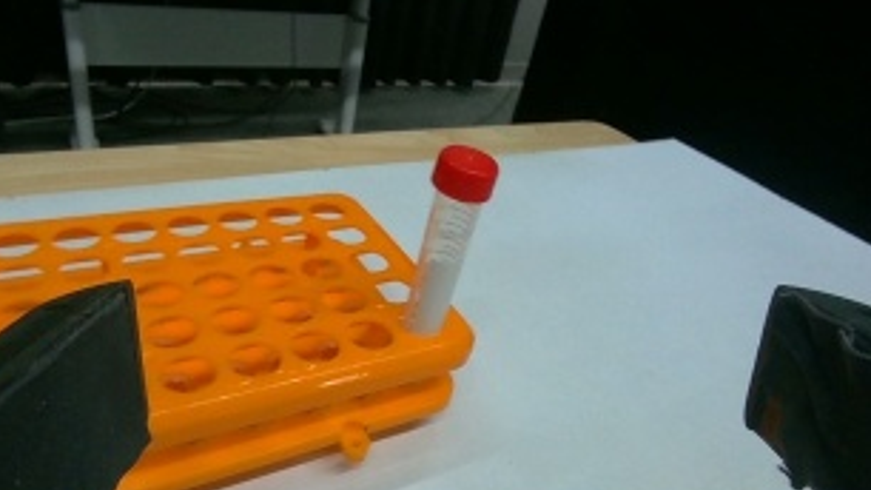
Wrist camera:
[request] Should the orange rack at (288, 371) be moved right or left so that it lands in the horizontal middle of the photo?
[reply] right
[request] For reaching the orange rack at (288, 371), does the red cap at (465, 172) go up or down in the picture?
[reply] down
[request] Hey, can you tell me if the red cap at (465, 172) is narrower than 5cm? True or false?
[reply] true
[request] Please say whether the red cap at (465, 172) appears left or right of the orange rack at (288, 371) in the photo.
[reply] right
